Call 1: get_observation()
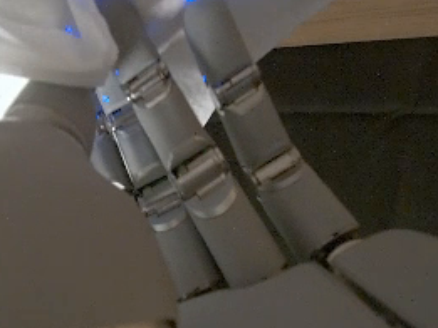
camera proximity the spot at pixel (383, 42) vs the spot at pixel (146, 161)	the spot at pixel (146, 161)
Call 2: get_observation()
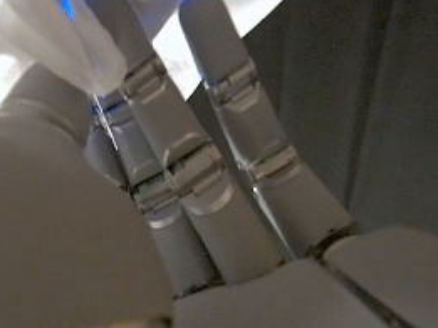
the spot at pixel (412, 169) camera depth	41.1 centimeters
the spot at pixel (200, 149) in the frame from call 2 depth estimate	10.8 centimeters
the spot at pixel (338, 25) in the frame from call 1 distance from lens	43.6 centimeters
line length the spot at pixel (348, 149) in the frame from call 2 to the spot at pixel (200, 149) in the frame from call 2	35.2 centimeters
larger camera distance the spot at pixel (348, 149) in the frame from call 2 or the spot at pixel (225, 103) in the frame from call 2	the spot at pixel (348, 149) in the frame from call 2
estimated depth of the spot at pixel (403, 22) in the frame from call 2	38.2 centimeters
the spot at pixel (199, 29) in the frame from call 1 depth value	12.1 centimeters
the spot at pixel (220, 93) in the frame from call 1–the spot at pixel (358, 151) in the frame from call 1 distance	37.2 centimeters
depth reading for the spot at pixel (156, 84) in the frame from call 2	11.0 centimeters
